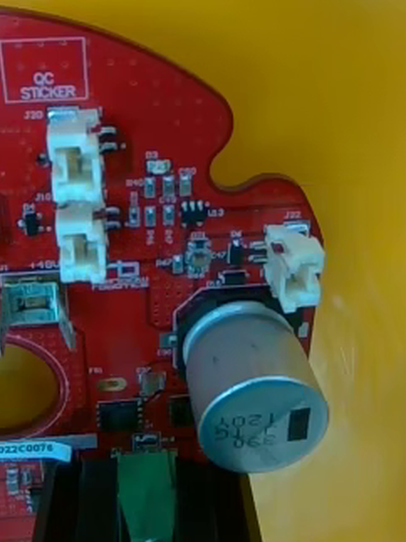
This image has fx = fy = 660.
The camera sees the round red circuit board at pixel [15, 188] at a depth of 8.1cm.
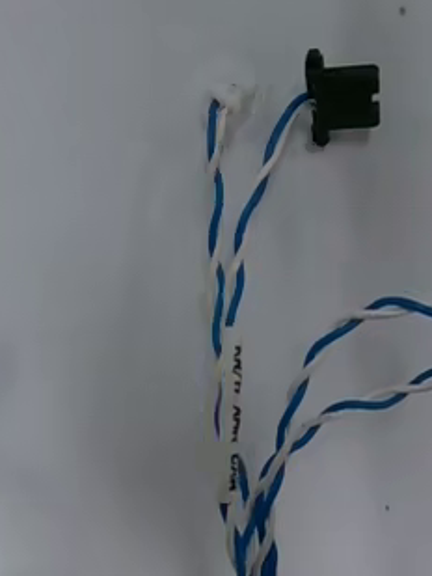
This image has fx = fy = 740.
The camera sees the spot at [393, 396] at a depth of 12.1cm.
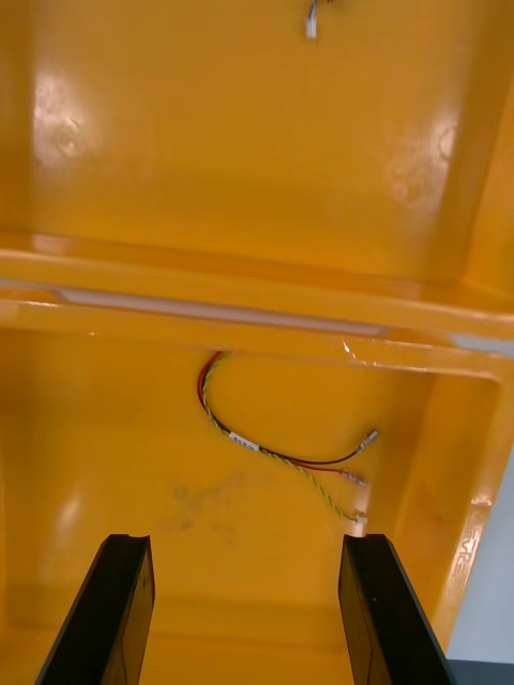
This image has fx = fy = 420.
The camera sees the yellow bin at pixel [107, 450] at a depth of 30.4cm.
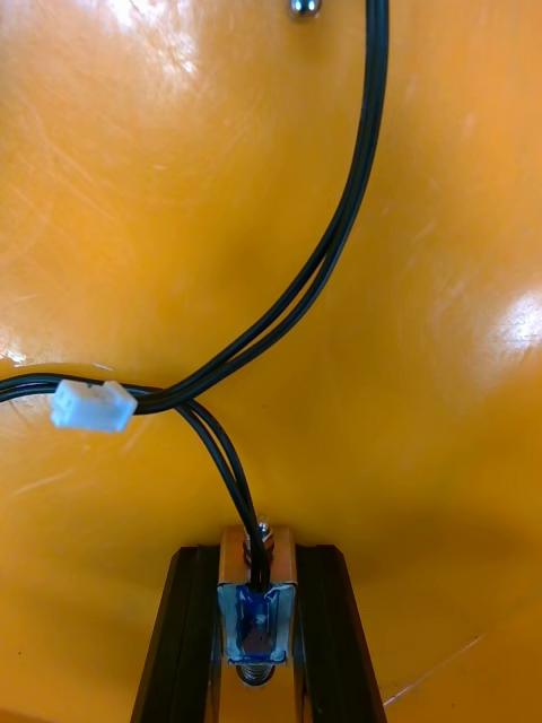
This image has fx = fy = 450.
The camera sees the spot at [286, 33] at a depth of 5.7cm.
